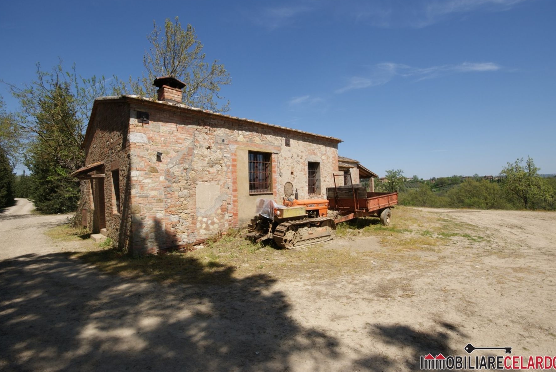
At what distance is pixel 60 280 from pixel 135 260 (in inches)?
61.2

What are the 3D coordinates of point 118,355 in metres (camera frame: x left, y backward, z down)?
(1.82, -2.88, 1.93)

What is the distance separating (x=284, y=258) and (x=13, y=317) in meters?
5.08

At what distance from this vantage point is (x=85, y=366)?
2.70 m

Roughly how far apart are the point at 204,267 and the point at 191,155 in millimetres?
3624

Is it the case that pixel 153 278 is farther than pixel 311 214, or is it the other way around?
pixel 311 214

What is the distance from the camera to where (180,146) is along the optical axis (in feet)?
25.7

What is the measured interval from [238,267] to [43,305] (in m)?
3.51

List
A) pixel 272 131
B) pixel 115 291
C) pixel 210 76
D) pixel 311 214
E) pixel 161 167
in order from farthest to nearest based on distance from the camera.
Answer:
pixel 210 76 → pixel 272 131 → pixel 311 214 → pixel 161 167 → pixel 115 291

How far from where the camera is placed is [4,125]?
1630cm

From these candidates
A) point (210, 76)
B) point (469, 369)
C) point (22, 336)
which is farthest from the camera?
point (210, 76)

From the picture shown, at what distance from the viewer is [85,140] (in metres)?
12.2

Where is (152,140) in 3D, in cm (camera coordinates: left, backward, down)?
(364, -734, -134)

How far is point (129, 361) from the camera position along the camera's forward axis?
2.76m

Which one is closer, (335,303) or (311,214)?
(335,303)

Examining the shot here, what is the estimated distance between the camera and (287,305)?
4.03 meters

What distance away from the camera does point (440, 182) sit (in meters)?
65.1

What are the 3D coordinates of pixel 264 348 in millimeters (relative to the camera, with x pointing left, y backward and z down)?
(160, -2934, 1903)

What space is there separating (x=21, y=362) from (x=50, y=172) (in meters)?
26.2

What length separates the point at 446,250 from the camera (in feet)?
23.8

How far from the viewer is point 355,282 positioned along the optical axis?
16.1 ft

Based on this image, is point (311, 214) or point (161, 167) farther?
point (311, 214)

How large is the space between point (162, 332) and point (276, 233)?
4.45m
